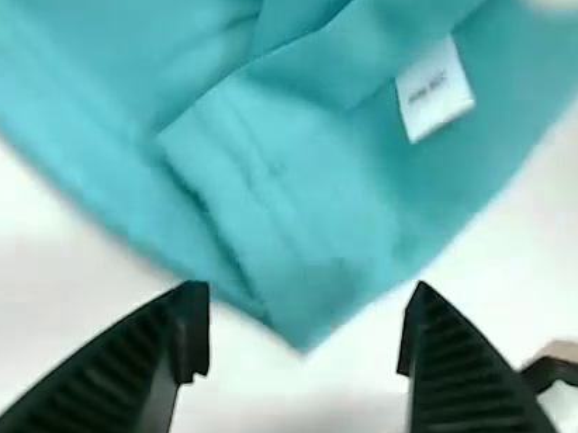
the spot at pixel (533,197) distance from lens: 172 millimeters
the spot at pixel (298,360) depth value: 191 millimeters
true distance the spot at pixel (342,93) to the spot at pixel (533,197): 59 millimeters
